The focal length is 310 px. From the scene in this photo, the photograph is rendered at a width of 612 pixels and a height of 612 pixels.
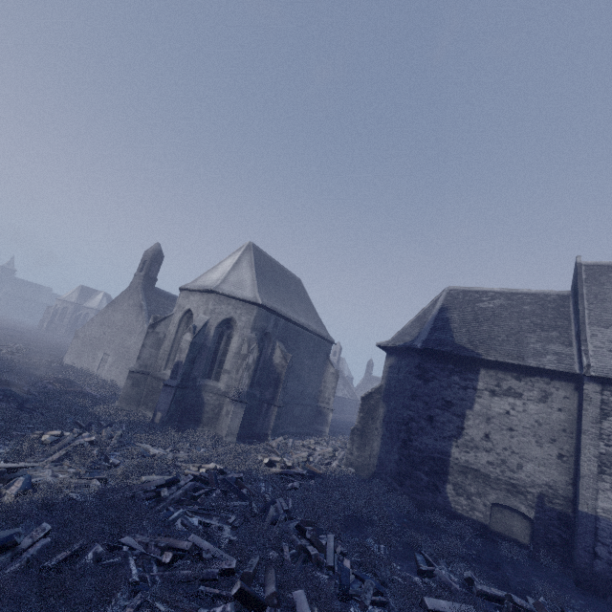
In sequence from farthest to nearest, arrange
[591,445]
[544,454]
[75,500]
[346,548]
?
[544,454] → [591,445] → [346,548] → [75,500]

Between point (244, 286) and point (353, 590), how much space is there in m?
14.7

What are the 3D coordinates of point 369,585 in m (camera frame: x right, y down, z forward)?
(1.41, 6.21, 6.80)

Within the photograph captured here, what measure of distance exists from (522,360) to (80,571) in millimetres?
15104

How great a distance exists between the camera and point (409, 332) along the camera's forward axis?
17422 millimetres

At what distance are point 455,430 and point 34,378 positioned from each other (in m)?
23.4

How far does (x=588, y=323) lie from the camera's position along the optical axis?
1303 centimetres

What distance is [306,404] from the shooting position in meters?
23.0

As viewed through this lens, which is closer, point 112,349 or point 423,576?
point 423,576

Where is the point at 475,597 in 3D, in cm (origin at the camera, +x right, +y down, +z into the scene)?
(397, 681, 716)

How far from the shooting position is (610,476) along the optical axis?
1036 cm

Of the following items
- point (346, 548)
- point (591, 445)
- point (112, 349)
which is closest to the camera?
point (346, 548)

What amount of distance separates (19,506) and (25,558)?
1.87 m

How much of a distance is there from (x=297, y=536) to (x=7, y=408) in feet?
38.2

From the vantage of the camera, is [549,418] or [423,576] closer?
[423,576]

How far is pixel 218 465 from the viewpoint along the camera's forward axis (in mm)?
11234

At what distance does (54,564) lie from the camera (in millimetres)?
4984

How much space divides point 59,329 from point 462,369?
81.0 meters

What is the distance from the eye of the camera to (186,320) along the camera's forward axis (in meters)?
18.1

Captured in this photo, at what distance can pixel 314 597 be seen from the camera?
5.91 meters

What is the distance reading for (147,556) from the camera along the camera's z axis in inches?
235

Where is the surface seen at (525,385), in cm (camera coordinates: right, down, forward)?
(920, 335, 1283)

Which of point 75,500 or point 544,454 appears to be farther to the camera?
point 544,454
